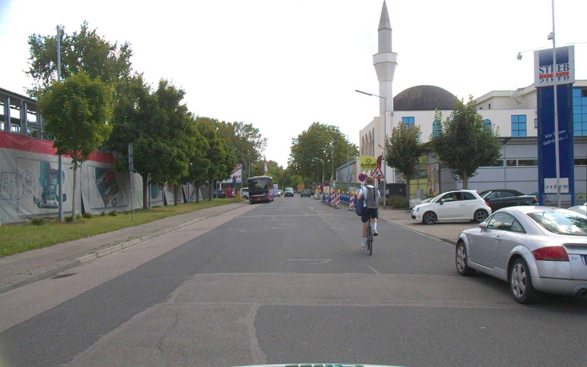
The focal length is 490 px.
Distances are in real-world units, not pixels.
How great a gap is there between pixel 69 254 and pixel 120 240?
3.55 metres

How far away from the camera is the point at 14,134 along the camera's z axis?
2268cm

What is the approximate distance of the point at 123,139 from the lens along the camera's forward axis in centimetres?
3330

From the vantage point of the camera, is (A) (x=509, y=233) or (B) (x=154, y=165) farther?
(B) (x=154, y=165)

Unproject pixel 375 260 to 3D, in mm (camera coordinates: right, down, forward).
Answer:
(1726, 1697, 11015)

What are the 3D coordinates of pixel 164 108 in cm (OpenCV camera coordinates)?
(-947, -487, 3504)

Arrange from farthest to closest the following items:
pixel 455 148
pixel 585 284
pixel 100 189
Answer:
pixel 100 189 → pixel 455 148 → pixel 585 284

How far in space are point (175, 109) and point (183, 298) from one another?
2993 centimetres

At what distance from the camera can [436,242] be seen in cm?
1558

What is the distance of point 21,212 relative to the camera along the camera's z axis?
75.7 ft

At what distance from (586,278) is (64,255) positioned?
12715 mm

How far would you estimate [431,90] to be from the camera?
256ft

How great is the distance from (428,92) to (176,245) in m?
68.1

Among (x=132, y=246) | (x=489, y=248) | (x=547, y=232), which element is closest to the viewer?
(x=547, y=232)

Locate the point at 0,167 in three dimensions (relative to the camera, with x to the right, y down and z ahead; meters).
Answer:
(-13.03, -0.53, 21.59)

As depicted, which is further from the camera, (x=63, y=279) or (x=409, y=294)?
(x=63, y=279)

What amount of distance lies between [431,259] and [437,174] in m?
32.2

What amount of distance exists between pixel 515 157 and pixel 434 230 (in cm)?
2178

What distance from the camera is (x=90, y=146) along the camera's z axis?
2531cm

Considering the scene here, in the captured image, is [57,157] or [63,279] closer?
[63,279]

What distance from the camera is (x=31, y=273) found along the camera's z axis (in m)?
10.8

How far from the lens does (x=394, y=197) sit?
42.6 m

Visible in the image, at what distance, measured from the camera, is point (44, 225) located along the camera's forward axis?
2238 centimetres
